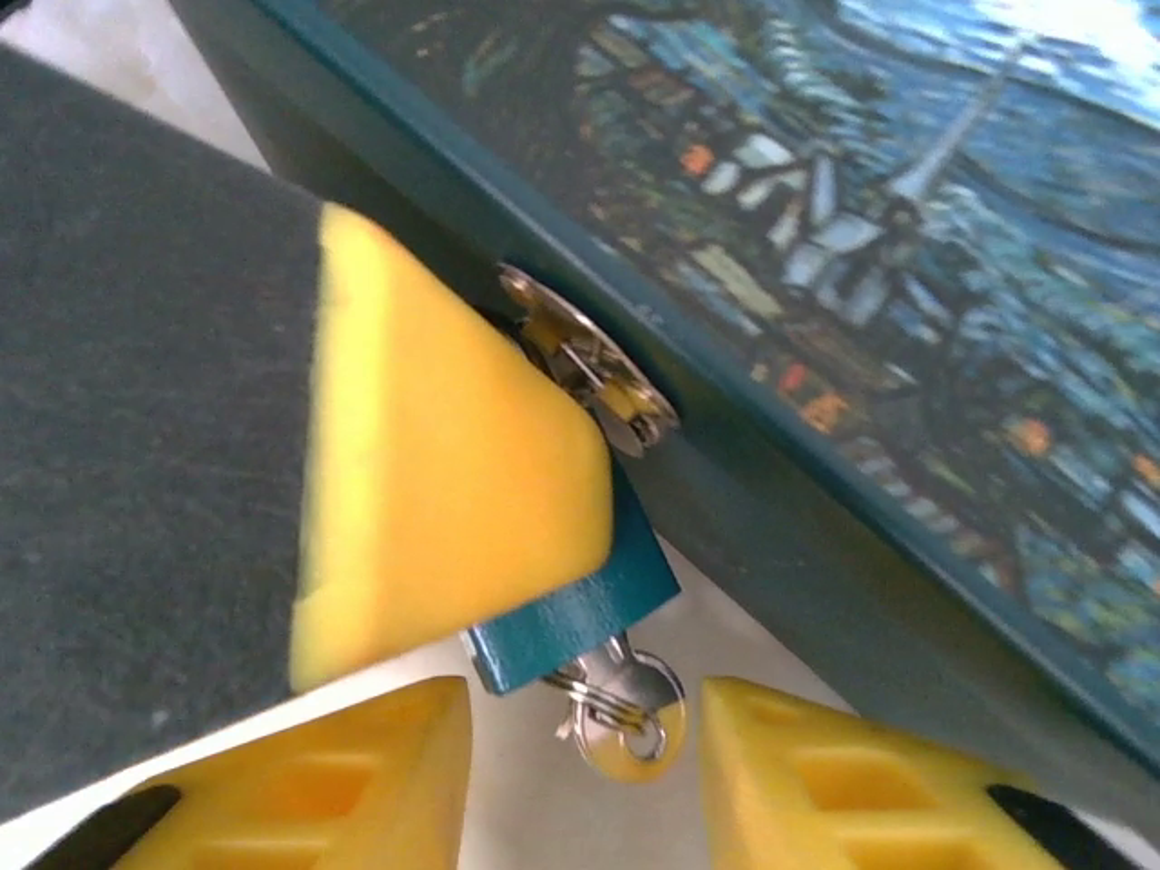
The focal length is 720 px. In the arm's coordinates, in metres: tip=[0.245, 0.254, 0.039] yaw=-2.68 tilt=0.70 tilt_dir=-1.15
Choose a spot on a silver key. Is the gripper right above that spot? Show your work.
Silver key: pixel (629, 698)
Spot straight below the gripper: (585, 712)
Error right in the picture ~ 0.006 m
Error up in the picture ~ 0.003 m
Picture right, in the arm's axes = (cos(yaw), sin(yaw)) = (cos(-2.68), sin(-2.68)) = (-0.895, -0.445)
Picture up, in the arm's axes = (-sin(yaw), cos(yaw)) = (0.445, -0.895)
Move = error right * picture right + error up * picture up = 0.006 * (-0.895, -0.445) + 0.003 * (0.445, -0.895) = (-0.004, -0.005) m
New position = tip + move = (0.245, 0.254) + (-0.004, -0.005) = (0.241, 0.249) m
Length of the move = sqrt((-0.004)**2 + (-0.005)**2) = 0.006 m
Lined up (within 0.02 m)? 0.006 < 0.02, so yes
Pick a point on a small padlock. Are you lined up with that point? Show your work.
Small padlock: pixel (584, 613)
Spot straight below the gripper: (585, 712)
Error right in the picture ~ 0.000 m
Error up in the picture ~ 0.013 m
Picture right, in the arm's axes = (cos(yaw), sin(yaw)) = (cos(-2.68), sin(-2.68)) = (-0.895, -0.445)
Picture up, in the arm's axes = (-sin(yaw), cos(yaw)) = (0.445, -0.895)
Move = error right * picture right + error up * picture up = 0.000 * (-0.895, -0.445) + 0.013 * (0.445, -0.895) = (0.006, -0.012) m
New position = tip + move = (0.245, 0.254) + (0.006, -0.012) = (0.251, 0.242) m
Length of the move = sqrt(0.006**2 + (-0.012)**2) = 0.013 m
Lined up (within 0.02 m)? 0.013 < 0.02, so yes
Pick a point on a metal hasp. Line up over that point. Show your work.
Metal hasp: pixel (577, 363)
Spot straight below the gripper: (585, 712)
Error right in the picture ~ -0.001 m
Error up in the picture ~ 0.038 m
Picture right, in the arm's axes = (cos(yaw), sin(yaw)) = (cos(-2.68), sin(-2.68)) = (-0.895, -0.445)
Picture up, in the arm's axes = (-sin(yaw), cos(yaw)) = (0.445, -0.895)
Move = error right * picture right + error up * picture up = -0.001 * (-0.895, -0.445) + 0.038 * (0.445, -0.895) = (0.018, -0.034) m
New position = tip + move = (0.245, 0.254) + (0.018, -0.034) = (0.263, 0.220) m
Length of the move = sqrt(0.018**2 + (-0.034)**2) = 0.038 m
Lined up already (within 0.02 m)? 0.038 >= 0.02, so no
